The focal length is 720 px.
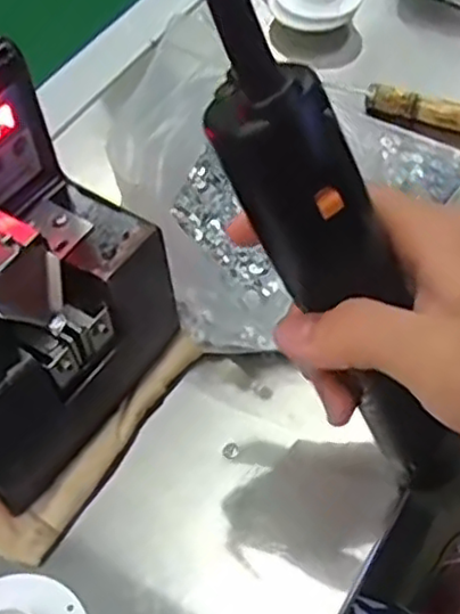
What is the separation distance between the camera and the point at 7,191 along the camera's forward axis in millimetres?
317

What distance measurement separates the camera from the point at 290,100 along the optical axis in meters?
0.203

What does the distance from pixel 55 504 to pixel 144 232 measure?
127 millimetres

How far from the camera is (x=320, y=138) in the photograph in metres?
0.216

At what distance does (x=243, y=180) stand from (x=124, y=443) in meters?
0.169

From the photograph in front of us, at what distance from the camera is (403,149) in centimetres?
43.1

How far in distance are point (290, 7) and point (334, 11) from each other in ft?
0.101

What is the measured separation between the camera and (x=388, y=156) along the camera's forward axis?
42.8 cm

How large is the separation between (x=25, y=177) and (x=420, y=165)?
22.6 cm

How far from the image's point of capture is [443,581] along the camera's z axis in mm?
750

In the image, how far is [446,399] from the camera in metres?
0.225

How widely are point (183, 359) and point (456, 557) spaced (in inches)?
22.82

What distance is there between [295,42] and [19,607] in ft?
1.398

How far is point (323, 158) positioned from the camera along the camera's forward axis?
0.217m

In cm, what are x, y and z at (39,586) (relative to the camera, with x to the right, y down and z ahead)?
(-8.2, 12.1, 30.7)

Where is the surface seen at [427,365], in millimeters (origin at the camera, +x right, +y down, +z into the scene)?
(63, 19, 224)

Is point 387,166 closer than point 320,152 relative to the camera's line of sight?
No

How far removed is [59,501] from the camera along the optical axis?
324mm

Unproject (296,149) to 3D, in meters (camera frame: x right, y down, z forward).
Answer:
(0.020, -0.044, 0.212)

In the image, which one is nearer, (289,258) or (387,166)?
(289,258)
